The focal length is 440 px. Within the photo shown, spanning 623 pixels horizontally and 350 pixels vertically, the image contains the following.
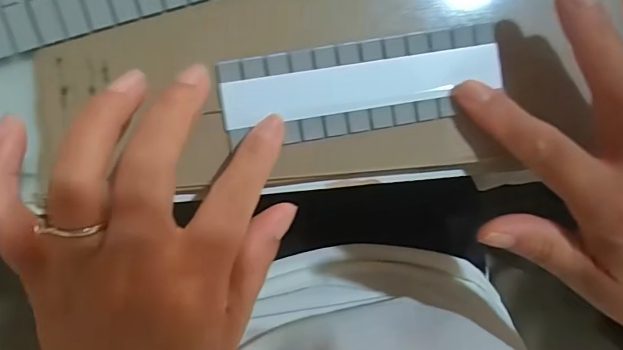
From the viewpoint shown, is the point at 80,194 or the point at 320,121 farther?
the point at 320,121

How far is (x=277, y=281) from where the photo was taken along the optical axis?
327mm

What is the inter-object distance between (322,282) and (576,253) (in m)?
0.178

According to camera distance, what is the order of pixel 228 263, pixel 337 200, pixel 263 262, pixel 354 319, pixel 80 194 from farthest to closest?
pixel 337 200 → pixel 354 319 → pixel 263 262 → pixel 228 263 → pixel 80 194

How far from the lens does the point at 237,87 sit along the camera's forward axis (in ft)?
0.639

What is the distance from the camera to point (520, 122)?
0.192 m

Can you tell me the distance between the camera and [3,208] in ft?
0.511

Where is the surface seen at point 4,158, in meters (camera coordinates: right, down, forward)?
(-0.109, -0.006, 0.157)

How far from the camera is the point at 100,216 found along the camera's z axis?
0.153 metres

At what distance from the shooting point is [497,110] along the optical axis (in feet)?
0.643

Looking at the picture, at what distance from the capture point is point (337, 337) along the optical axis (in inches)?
10.17

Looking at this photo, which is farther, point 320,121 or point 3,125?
point 320,121

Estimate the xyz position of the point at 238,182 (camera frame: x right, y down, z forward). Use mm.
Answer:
(-28, 3, 174)

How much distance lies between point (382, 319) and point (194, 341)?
13.1 centimetres

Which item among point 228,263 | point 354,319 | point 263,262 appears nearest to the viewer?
point 228,263

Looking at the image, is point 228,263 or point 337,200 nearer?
point 228,263

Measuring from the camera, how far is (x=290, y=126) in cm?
19.9

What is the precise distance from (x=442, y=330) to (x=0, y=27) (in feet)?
0.833

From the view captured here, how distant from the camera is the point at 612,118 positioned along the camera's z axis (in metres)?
0.181

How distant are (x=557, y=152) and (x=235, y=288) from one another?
0.479ft

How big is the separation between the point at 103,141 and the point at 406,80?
0.424ft

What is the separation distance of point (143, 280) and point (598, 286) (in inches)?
7.43

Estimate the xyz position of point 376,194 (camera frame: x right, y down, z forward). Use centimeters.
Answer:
(6.4, 1.9, 43.7)
